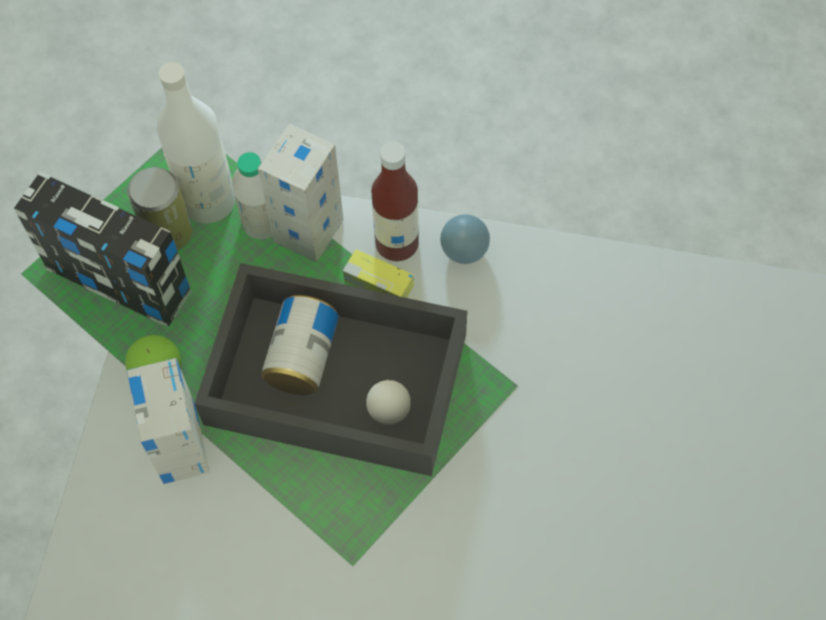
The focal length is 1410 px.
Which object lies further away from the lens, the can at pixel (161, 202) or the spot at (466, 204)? The spot at (466, 204)
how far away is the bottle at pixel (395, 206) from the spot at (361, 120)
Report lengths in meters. About 1.22 meters
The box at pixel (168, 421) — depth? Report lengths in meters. About 1.63 meters
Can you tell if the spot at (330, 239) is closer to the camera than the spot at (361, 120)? Yes
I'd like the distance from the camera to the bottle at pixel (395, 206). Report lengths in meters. About 1.76 meters
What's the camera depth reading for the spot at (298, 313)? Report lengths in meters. About 1.78 meters
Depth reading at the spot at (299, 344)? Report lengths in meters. About 1.76 meters
